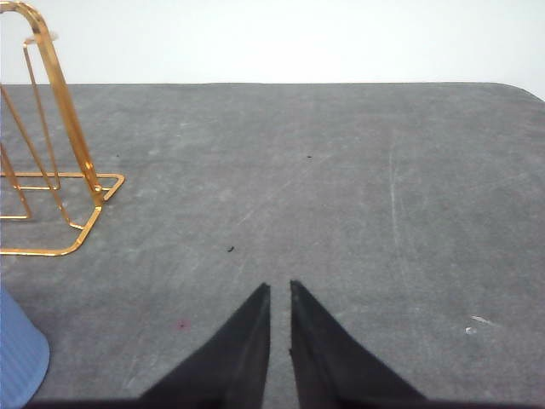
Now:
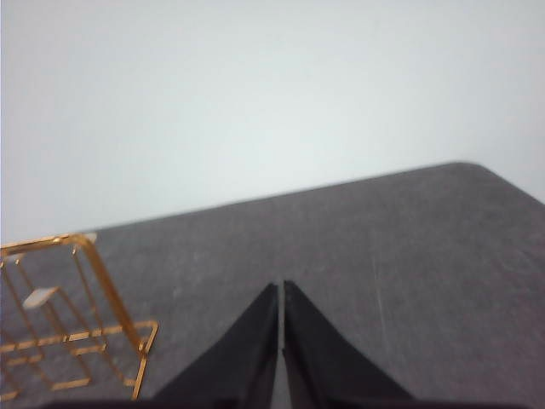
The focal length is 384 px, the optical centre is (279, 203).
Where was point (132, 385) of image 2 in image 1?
[80, 228]
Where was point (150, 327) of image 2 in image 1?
[114, 179]
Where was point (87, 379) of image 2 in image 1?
[26, 216]
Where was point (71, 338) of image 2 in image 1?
[17, 174]
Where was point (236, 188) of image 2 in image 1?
[241, 66]
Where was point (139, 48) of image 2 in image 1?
out of view
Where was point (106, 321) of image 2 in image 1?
[63, 167]
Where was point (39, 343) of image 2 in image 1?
out of view
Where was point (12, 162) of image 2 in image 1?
out of view
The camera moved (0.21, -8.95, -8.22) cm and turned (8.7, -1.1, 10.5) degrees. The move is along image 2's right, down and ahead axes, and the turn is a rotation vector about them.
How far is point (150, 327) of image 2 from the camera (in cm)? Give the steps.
Same point in image 1: (114, 179)
Lens distortion: small
Corrected for the turn = (114, 179) rotated by (-8.7, 1.1, -10.5) degrees = (125, 267)
Parallax in y = 267 - 327 = -60 px
Pixels from centre = 267 - 203 = 64 px
Depth = (focal length * move down - pixels from centre * move ahead) / parallax = (384 * (-8.95) - 64 * (-8.22)) / (-60) = (-3436.8 - (-526.08)) / (-60) = -2910.72 / (-60) = 48.5 cm
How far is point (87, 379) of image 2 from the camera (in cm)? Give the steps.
Same point in image 1: (26, 216)
Lens distortion: small
Corrected for the turn = (26, 216) rotated by (-8.7, 1.1, -10.5) degrees = (42, 321)
Parallax in y = 321 - 379 = -58 px
Pixels from centre = 321 - 203 = 118 px
Depth = (focal length * move down - pixels from centre * move ahead) / parallax = (384 * (-8.95) - 118 * (-8.22)) / (-58) = (-3436.8 - (-969.96)) / (-58) = -2466.84 / (-58) = 42.5 cm
